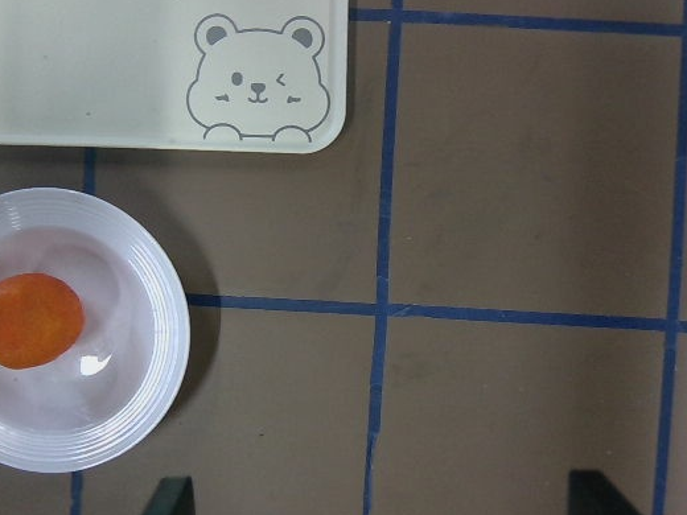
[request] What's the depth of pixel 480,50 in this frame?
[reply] 19.7 in
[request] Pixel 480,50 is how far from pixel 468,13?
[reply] 1.2 in
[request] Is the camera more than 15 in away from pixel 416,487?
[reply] yes
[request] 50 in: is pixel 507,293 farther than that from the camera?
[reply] no
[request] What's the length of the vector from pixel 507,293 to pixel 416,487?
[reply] 7.1 in
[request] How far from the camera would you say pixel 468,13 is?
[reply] 19.7 in
